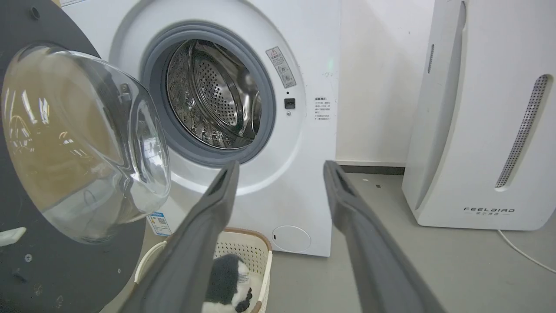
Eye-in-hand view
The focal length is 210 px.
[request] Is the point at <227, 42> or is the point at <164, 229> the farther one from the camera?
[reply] The point at <164, 229> is farther.
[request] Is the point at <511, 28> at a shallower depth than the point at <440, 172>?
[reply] yes
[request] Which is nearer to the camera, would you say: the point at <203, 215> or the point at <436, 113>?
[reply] It looks like the point at <203, 215> is nearer.
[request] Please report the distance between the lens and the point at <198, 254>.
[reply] It's roughly 6.6 cm from the lens.
